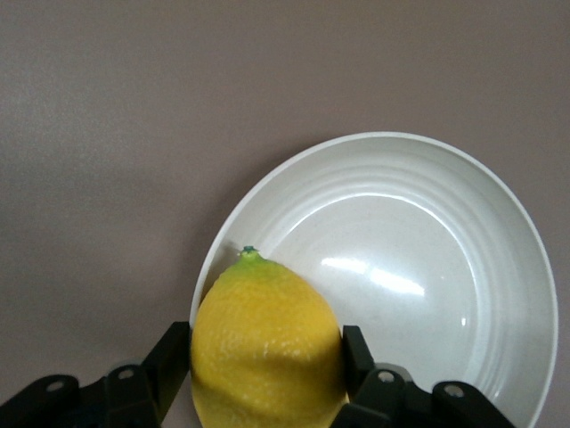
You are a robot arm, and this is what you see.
depth check: the lemon vs the spot at pixel (525, 320), which is farther
The spot at pixel (525, 320) is the more distant one.
Are the camera and the cream plate at (427, 284) less than 80 millimeters apart? Write 1 for yes and 0 for no.
0
I want to know how far the spot at pixel (172, 361) is from the spot at pixel (173, 271).
That's roughly 50 millimeters.
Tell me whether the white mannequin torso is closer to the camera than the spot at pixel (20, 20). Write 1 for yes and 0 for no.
I can't find the white mannequin torso in this picture.
